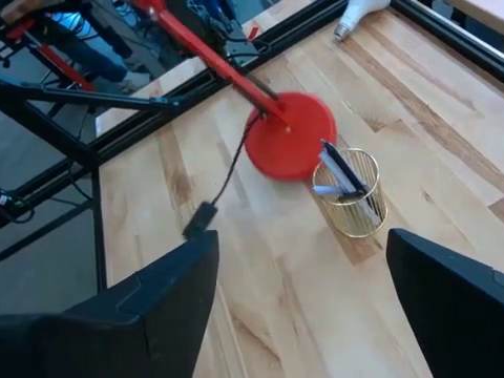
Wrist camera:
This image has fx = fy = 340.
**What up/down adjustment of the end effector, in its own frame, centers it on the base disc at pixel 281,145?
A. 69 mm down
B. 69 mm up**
A.

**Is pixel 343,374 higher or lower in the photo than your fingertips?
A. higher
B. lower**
B.

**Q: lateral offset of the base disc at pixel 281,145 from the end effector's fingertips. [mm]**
13 mm to the left.

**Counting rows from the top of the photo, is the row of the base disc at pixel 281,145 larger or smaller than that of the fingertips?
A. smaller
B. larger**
A.

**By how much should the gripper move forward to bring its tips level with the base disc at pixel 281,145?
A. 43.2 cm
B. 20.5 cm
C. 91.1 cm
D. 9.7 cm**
A.

